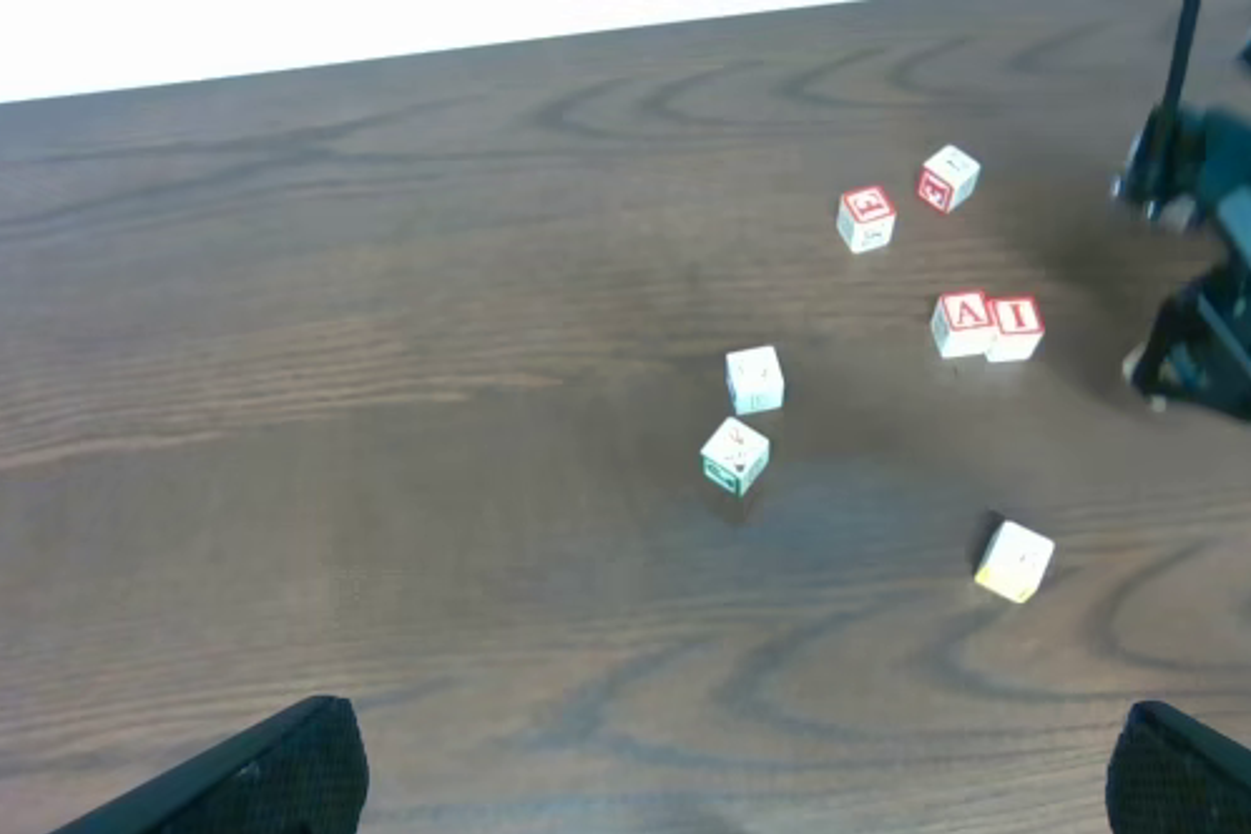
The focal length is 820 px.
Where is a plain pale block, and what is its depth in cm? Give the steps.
Position in the image: (1016, 556)
Edges: (999, 594), (1030, 531)
Size in pixels = sqrt((1030 - 999)^2 + (594 - 531)^2) = 70 px
Physical size: about 4.0 cm
Depth = focal length * physical size / size in pixels = 820 * 4.0 / 70 = 46.9 cm
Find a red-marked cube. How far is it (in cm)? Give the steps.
Position in the image: (960, 325)
Edges: (954, 291), (969, 352)
Size in pixels = sqrt((969 - 954)^2 + (352 - 291)^2) = 63 px
Physical size: about 4.1 cm
Depth = focal length * physical size / size in pixels = 820 * 4.1 / 63 = 53.4 cm
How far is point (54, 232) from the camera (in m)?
0.598
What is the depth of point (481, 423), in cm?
52.4
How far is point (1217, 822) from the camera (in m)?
0.074
